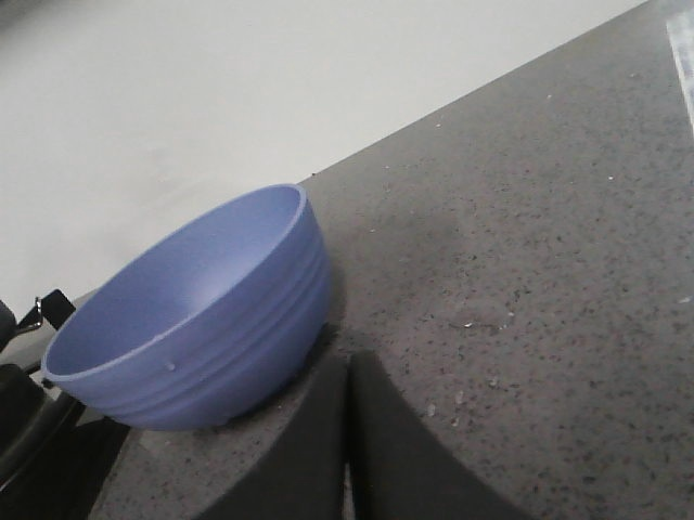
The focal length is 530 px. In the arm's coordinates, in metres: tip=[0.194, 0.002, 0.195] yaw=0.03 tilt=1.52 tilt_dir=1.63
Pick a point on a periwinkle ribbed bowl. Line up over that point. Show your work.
Periwinkle ribbed bowl: pixel (190, 319)
Where the gripper would land: below the picture
Offset right in the picture ≈ -0.065 m
Offset up in the picture ≈ 0.076 m
Picture right, in the arm's axes = (cos(yaw), sin(yaw)) = (cos(0.03), sin(0.03)) = (1.000, 0.030)
Picture up, in the arm's axes = (-sin(yaw), cos(yaw)) = (-0.030, 1.000)
Move = offset right * picture right + offset up * picture up = -0.065 * (1.000, 0.030) + 0.076 * (-0.030, 1.000) = (-0.067, 0.074) m
Target = tip + move = (0.194, 0.002) + (-0.067, 0.074) = (0.127, 0.076) m
Distance to move = sqrt((-0.067)^2 + 0.074^2) = 0.100 m
Already lined up (within 0.02 m)? 0.100 >= 0.02, so no
